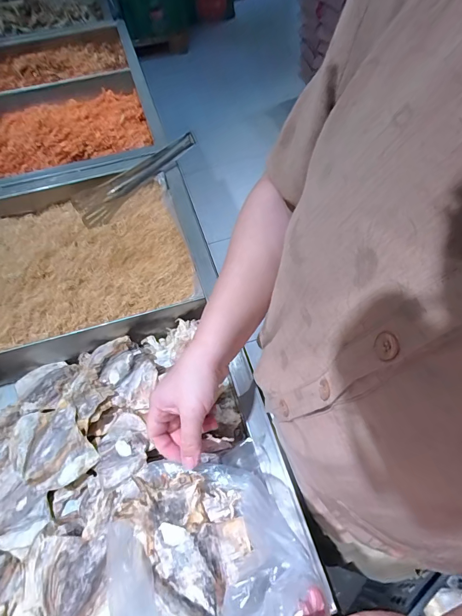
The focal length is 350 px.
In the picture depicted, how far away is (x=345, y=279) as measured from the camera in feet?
0.702

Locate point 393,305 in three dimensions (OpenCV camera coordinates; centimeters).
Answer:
(8.7, -0.1, 18.9)

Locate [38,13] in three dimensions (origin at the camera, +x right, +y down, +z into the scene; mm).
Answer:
(-654, -999, 1191)

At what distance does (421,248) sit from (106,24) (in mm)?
1555

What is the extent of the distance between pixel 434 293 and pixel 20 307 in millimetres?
606

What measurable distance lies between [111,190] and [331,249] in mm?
620

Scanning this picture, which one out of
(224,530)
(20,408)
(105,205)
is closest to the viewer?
(224,530)

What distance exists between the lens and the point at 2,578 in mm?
412

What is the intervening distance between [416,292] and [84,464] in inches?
16.13

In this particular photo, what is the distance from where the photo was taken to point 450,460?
0.173m

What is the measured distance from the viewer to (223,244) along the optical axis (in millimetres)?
1800

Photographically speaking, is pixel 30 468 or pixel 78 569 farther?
pixel 30 468

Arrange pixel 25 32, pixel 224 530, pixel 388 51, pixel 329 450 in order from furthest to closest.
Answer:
pixel 25 32, pixel 224 530, pixel 329 450, pixel 388 51

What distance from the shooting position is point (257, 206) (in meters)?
0.388

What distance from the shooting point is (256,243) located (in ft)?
1.237

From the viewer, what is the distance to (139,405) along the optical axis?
0.452 m

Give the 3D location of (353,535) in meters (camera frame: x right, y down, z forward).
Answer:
(0.123, 0.228, 0.352)

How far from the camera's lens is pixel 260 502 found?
1.035 feet

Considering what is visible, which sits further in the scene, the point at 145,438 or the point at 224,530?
the point at 145,438

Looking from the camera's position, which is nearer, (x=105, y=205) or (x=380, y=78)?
(x=380, y=78)

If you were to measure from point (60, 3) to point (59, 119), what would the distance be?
781 mm

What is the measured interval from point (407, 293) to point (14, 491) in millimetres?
512

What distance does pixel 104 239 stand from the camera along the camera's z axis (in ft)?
2.114
